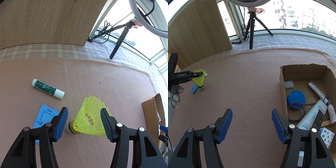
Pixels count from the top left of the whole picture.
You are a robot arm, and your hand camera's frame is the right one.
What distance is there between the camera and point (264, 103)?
0.687ft

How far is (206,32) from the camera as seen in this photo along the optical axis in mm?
317

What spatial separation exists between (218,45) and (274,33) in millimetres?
348

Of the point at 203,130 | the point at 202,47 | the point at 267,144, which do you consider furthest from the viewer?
the point at 202,47

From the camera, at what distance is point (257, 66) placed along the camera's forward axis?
287mm

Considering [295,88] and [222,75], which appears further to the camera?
[222,75]

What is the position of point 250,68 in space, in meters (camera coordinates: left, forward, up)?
(0.005, 0.291, 0.057)

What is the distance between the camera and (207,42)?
1.214 feet

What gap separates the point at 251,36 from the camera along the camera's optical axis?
33.3 centimetres

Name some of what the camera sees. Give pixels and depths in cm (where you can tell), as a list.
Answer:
- cardboard box (283, 77)
- pale checked cloth (296, 40): 36.0 cm
- pink fleece blanket (251, 80): 26.1 cm
- black tripod (252, 29): 31.5 cm
- light wooden board (199, 32): 30.9 cm

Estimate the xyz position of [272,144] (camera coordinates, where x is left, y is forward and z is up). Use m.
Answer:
(-0.049, 0.146, -0.144)

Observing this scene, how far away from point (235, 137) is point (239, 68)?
0.769 feet

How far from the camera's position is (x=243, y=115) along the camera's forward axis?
20.4 cm

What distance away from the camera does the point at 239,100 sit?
0.752ft

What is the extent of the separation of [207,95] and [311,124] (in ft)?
1.104

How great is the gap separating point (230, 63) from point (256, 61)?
0.114m

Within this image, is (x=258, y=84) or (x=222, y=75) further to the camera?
(x=222, y=75)

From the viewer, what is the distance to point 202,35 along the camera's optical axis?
1.066 ft
